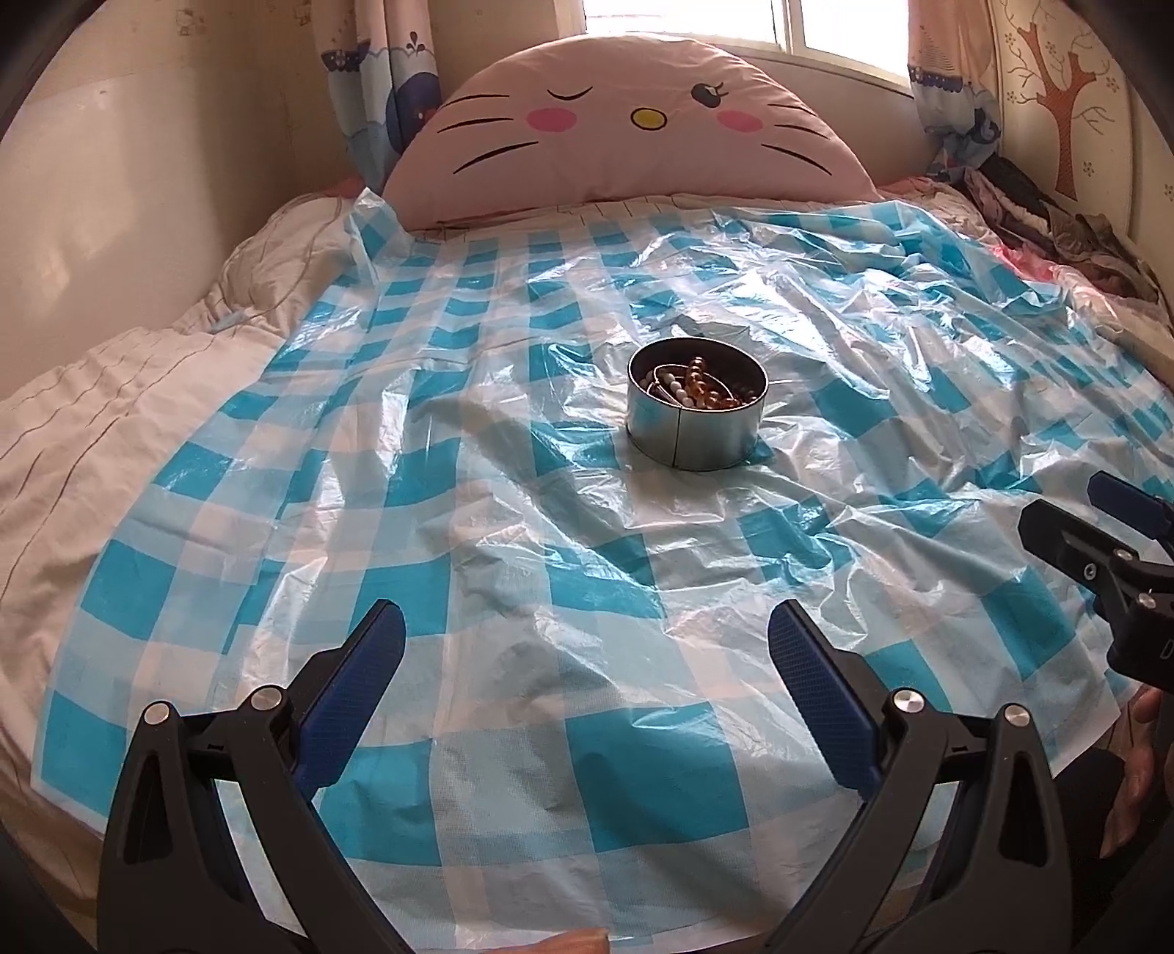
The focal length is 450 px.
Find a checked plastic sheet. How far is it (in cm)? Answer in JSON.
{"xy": [514, 514], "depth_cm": 26.2}
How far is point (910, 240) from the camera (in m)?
0.560
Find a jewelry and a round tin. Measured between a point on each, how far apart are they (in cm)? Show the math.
Jewelry: at (698, 382), depth ≈ 29.1 cm
Round tin: at (694, 434), depth ≈ 27.9 cm
Gap in the image plane ≈ 3.6 cm
Depth gap = 29.1 - 27.9 = 1.2 cm
Straight-line distance = √(gap in the image plane² + depth gap²) = √(3.6² + 1.2²) = 3.8 cm
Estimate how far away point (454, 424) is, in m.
0.336
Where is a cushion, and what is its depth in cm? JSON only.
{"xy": [624, 125], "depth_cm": 71.0}
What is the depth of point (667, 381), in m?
0.306
